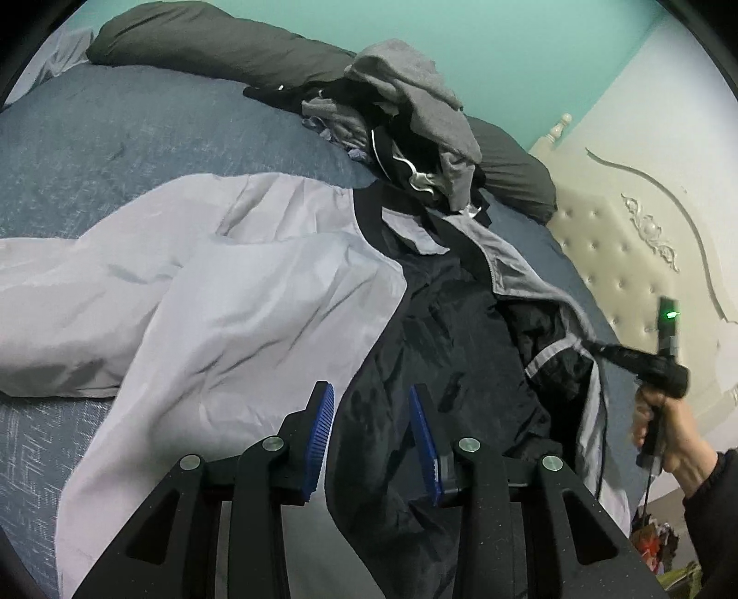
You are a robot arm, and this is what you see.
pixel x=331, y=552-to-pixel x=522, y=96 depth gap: 71 cm
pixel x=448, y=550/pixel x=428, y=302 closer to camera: Pixel x=448, y=550
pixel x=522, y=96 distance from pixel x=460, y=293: 118 cm
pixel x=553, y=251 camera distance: 86 cm
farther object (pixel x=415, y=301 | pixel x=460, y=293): Pixel x=460, y=293
